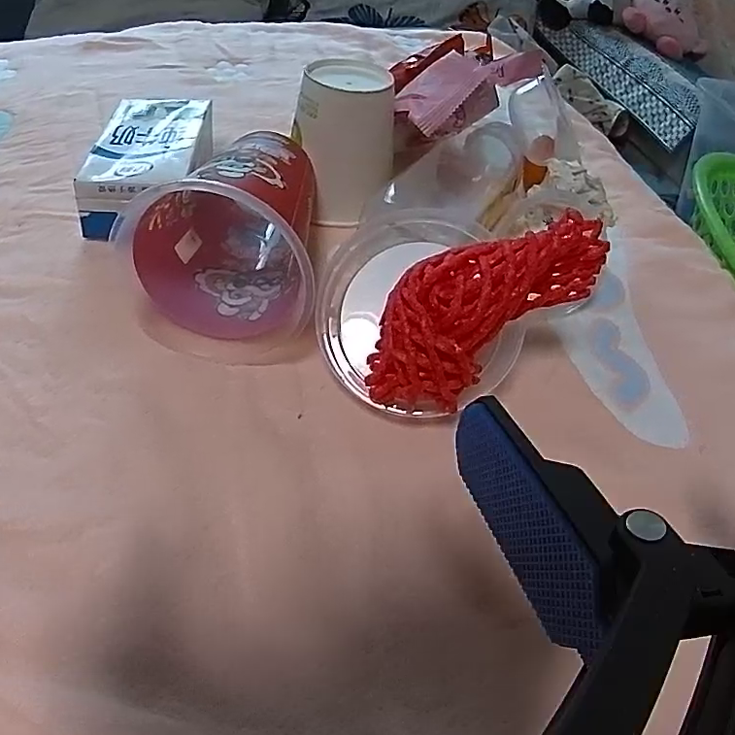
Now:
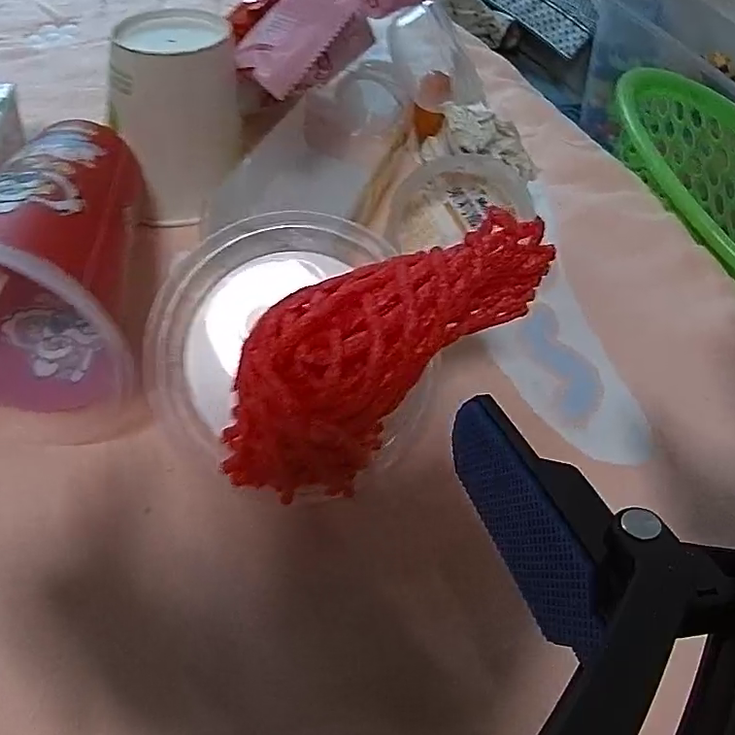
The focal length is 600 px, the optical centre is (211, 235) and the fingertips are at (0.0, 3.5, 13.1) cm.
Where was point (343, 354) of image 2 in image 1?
[465, 289]
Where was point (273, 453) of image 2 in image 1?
[409, 361]
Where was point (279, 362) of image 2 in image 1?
[421, 294]
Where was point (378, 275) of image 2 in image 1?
[488, 246]
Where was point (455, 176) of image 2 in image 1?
[550, 208]
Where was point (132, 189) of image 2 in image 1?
[312, 188]
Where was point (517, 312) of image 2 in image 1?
[582, 293]
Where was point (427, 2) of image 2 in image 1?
[541, 77]
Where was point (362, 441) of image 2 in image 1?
[469, 359]
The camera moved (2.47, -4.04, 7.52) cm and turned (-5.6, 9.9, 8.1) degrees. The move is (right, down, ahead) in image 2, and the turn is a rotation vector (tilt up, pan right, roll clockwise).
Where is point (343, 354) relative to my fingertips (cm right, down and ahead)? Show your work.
In image 1: (465, 289)
Lens distortion: large, but it mostly cancels out here
Without the rotation = (465, 289) rotated by (5.6, -9.9, -8.1) degrees = (351, 202)
Shift in y = 202 - 354 = -152 px
Pixels from centre = 202 - 235 = -33 px
Depth = (focal length · move down - pixels from centre · move ahead) / shift = (600 · (-4.04) - (-33) · 7.52) / (-152) = (-2424 - (-248.16)) / (-152) = -2175.84 / (-152) = 14.3 cm
Right of the camera = (x - centre x) · depth / focal length = (343 - 211) · 14.3 / 600 = 3.1 cm
Down from the camera = (y - centre y) · depth / focal length = (354 - 235) · 14.3 / 600 = 2.8 cm
Offset = (right, down, depth) - fingertips = (3.1, 2.8, 14.3) - (0.0, 3.5, 13.1) = (3.1, -0.7, 1.2) cm
Is that point where the fingertips would close? maybe
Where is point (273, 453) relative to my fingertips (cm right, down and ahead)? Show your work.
In image 1: (409, 361)
Lens distortion: small
Without the rotation = (409, 361) rotated by (5.6, -9.9, -8.1) degrees = (308, 277)
Shift in y = 277 - 453 = -176 px
Pixels from centre = 277 - 235 = 42 px
Depth = (focal length · move down - pixels from centre · move ahead) / shift = (600 · (-4.04) - 42 · 7.52) / (-176) = (-2424 - 315.84) / (-176) = -2739.84 / (-176) = 15.6 cm
Right of the camera ≈ 1.7 cm
Down from the camera ≈ 6.0 cm
Offset = (right, down, depth) - fingertips = (1.7, 6.0, 15.6) - (0.0, 3.5, 13.1) = (1.7, 2.5, 2.5) cm
Is that point where the fingertips would close? no
